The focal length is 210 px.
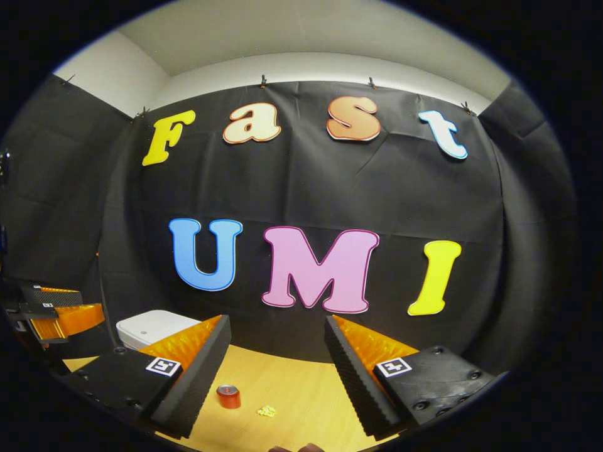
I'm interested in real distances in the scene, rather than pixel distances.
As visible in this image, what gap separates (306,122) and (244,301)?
79.2cm

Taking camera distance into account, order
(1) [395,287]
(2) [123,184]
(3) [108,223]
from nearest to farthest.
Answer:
(1) [395,287]
(3) [108,223]
(2) [123,184]

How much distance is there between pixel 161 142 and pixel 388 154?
1.01 m

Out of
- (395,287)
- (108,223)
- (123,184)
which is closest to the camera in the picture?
(395,287)

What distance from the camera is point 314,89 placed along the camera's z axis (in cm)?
67.1

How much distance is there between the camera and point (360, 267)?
0.58m

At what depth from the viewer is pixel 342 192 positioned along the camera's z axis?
0.61m

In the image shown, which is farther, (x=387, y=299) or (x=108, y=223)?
(x=108, y=223)

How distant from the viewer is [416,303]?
0.55 m

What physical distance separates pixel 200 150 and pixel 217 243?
1.456 ft

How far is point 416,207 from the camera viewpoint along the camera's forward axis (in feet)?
1.85

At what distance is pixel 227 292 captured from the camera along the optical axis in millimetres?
666

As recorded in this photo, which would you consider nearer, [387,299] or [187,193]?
[387,299]

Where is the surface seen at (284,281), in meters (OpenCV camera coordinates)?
(-0.051, 0.206, 0.623)

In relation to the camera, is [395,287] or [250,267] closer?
[395,287]

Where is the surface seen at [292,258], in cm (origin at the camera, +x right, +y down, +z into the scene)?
(-2.7, 11.8, 61.6)

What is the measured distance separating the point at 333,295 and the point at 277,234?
288 millimetres

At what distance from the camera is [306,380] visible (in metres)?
0.51

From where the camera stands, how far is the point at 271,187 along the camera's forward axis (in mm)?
644

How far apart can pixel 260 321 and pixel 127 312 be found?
24.93 inches

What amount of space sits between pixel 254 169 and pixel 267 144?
0.12 m

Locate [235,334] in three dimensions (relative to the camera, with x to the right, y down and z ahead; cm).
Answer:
(-26.2, 51.7, 68.1)

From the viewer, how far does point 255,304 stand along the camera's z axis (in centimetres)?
64.9
